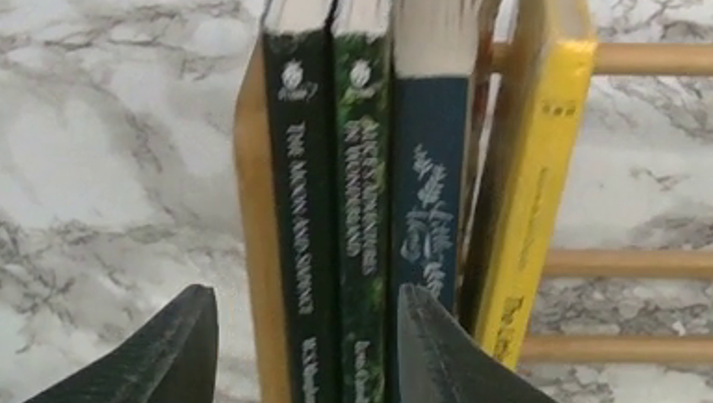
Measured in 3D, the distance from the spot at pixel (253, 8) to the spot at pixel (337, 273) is 30.5 centimeters.
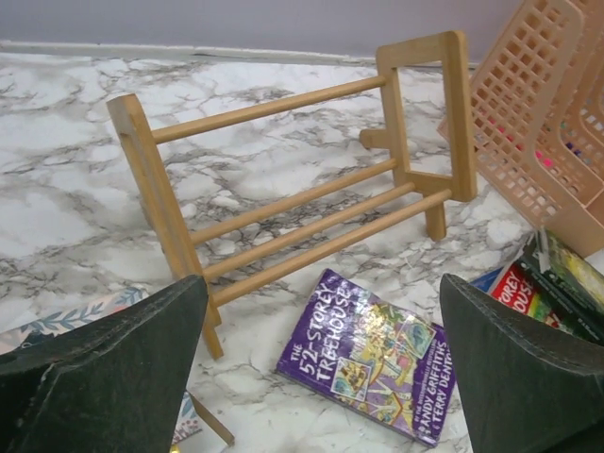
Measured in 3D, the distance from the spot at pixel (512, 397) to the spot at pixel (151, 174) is 29.8 centimeters.
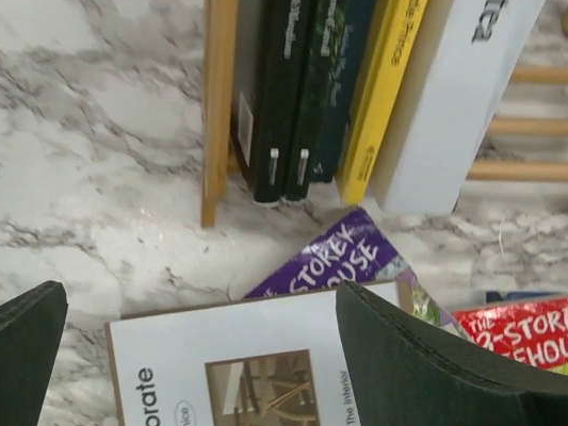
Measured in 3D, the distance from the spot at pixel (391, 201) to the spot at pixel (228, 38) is 12.6 centimeters.
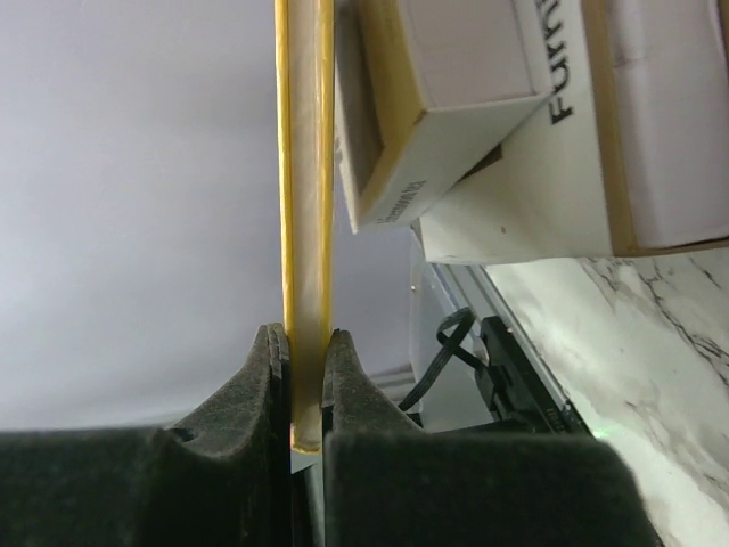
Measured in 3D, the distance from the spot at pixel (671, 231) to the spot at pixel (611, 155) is 2.5 centimeters.
